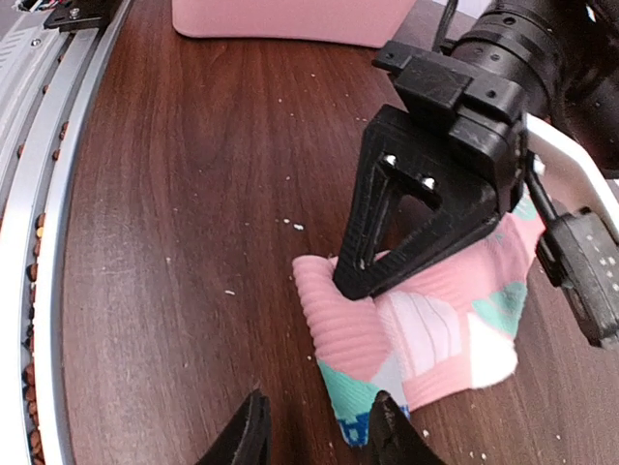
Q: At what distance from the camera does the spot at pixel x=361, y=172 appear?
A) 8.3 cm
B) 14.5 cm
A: B
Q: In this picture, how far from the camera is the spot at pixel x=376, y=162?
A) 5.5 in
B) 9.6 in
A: A
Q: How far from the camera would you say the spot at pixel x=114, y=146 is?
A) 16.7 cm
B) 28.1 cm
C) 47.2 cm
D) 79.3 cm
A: A
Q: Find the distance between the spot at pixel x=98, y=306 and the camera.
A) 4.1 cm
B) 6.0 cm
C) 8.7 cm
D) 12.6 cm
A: D
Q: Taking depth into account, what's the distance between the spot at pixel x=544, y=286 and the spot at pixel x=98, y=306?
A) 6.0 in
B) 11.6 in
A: B
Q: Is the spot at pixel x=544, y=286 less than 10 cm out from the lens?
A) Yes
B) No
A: B
